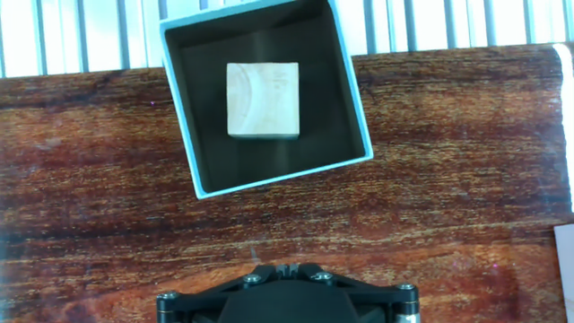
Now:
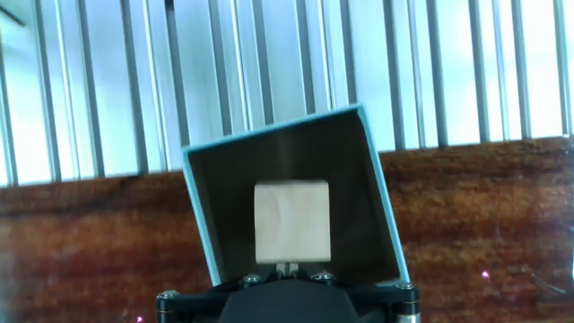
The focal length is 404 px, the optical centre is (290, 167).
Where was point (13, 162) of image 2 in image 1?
[1, 55]
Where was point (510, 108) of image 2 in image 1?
[476, 17]
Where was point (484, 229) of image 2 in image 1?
[452, 131]
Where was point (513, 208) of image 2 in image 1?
[479, 112]
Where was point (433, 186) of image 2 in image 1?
[403, 89]
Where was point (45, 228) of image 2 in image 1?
[30, 119]
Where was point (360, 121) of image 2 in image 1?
[331, 10]
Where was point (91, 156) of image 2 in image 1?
[76, 52]
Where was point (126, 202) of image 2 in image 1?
[108, 96]
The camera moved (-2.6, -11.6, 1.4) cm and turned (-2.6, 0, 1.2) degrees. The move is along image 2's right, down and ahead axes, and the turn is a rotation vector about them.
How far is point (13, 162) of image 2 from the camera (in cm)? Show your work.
Match in image 1: (1, 55)
Lens distortion: small
Corrected for the turn = (1, 55) rotated by (2.6, 0, -1.2) degrees = (-5, 41)
Shift in y = 41 - 162 = -121 px
Pixels from centre = 41 - 167 = -126 px
Depth = (focal length * move down - pixels from centre * move ahead) / shift = (404 * (-11.6) - (-126) * 1.4) / (-121) = (-4686.4 - (-176.4)) / (-121) = -4510 / (-121) = 37.3 cm
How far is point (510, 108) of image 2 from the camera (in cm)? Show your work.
Match in image 1: (476, 17)
Lens distortion: small
Corrected for the turn = (476, 17) rotated by (2.6, 0, -1.2) degrees = (476, -8)
Shift in y = -8 - 108 = -116 px
Pixels from centre = -8 - 167 = -175 px
Depth = (focal length * move down - pixels from centre * move ahead) / shift = (404 * (-11.6) - (-175) * 1.4) / (-116) = (-4686.4 - (-245)) / (-116) = -4441.4 / (-116) = 38.3 cm
